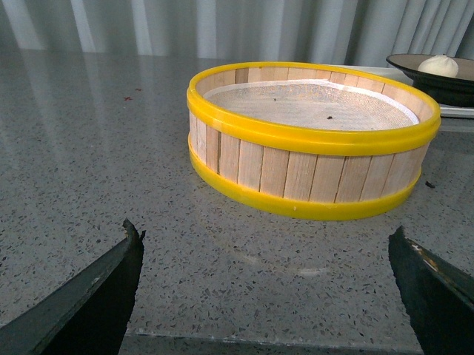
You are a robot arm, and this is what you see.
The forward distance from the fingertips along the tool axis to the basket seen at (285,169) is 96 mm.
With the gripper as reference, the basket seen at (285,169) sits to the right.
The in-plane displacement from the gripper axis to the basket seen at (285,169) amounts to 24 mm right and 22 mm down.
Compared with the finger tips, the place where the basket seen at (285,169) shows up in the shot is higher.
